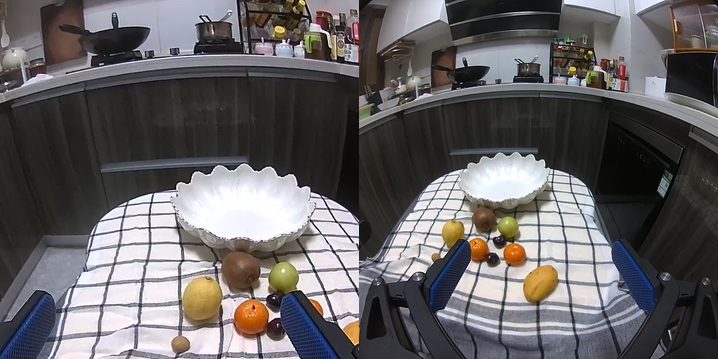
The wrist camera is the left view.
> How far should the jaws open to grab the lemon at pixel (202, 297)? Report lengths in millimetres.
54 millimetres
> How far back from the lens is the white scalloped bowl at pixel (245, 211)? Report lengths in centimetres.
59.0 centimetres
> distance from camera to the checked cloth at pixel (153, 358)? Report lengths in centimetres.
31.5 centimetres
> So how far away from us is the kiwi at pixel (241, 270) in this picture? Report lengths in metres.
0.388 metres
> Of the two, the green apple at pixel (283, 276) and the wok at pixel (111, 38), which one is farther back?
The wok
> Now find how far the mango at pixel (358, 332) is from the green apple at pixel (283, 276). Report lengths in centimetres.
14.2 centimetres
